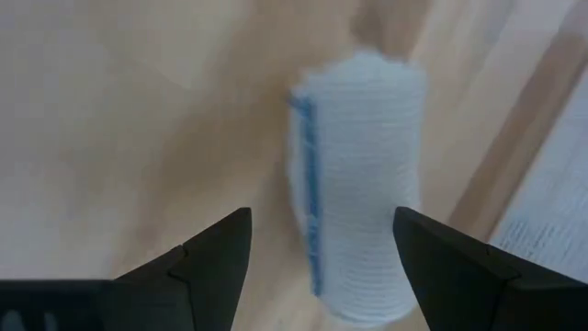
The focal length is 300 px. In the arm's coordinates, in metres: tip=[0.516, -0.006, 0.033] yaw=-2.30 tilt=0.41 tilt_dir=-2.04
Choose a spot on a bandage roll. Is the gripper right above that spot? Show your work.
Bandage roll: at (361, 179)
Where the gripper would land: (306, 203)
Error right in the image ≈ 0.018 m
Error up in the image ≈ 0.011 m
Image right, in the arm's axes = (cos(yaw), sin(yaw)) = (cos(-2.30), sin(-2.30)) = (-0.666, -0.746)
Image up, in the arm's axes = (-sin(yaw), cos(yaw)) = (0.746, -0.666)
Move = error right · image right + error up · image up = 0.018 · (-0.666, -0.746) + 0.011 · (0.746, -0.666) = (-0.004, -0.021) m
Goal = tip + move = (0.516, -0.006) + (-0.004, -0.021) = (0.512, -0.027) m
Length of the move = √((-0.004)² + (-0.021)²) = 0.021 m
Lined up (within 0.02 m)? 0.021 ≥ 0.02, so no
